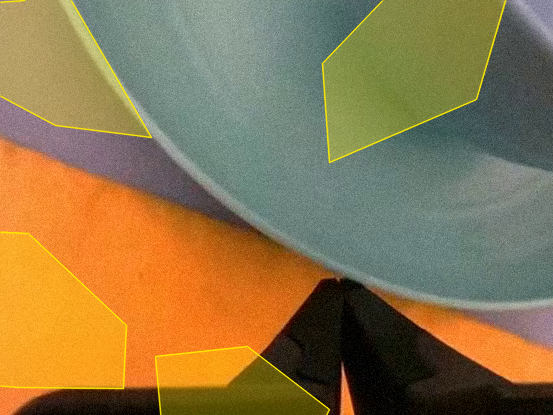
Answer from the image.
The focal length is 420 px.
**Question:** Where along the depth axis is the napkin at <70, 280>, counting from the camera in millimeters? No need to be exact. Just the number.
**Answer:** 107

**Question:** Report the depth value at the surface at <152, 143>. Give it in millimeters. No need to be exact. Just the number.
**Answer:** 125

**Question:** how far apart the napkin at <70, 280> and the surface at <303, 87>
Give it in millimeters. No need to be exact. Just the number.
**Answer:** 88

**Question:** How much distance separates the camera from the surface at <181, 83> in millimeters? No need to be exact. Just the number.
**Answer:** 122

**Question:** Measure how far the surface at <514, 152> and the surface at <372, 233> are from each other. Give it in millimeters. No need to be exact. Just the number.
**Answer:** 45

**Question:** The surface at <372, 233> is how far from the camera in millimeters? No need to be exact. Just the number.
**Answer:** 130

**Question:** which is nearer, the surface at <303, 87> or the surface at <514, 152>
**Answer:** surface at <514, 152>

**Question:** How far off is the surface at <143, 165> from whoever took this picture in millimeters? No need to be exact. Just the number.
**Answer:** 123

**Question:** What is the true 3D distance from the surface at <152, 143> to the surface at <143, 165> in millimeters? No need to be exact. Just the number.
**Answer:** 7

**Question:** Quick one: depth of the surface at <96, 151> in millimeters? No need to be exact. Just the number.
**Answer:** 120

